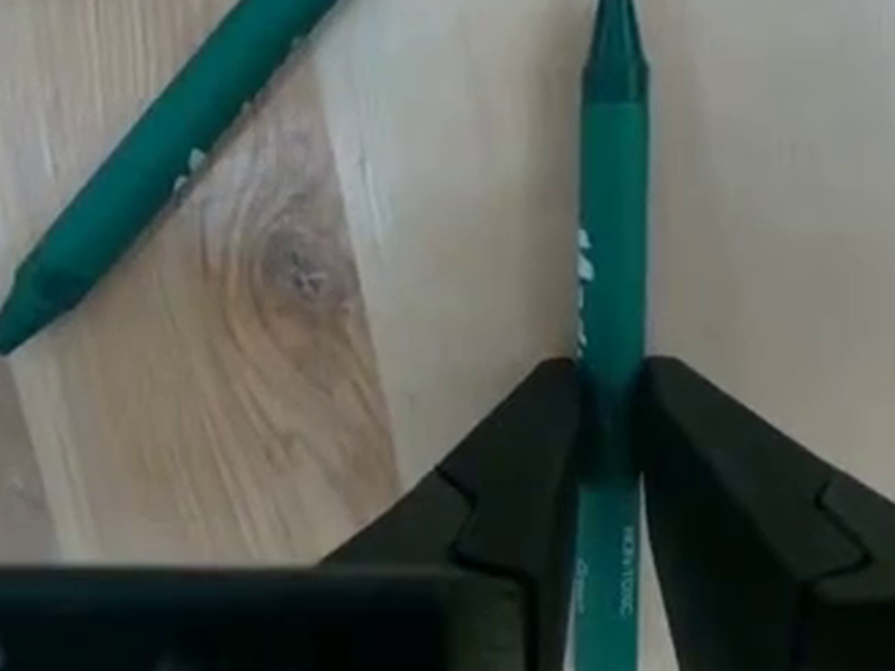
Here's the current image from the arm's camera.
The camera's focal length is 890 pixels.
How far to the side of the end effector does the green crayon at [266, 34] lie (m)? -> Left: 0.038 m.
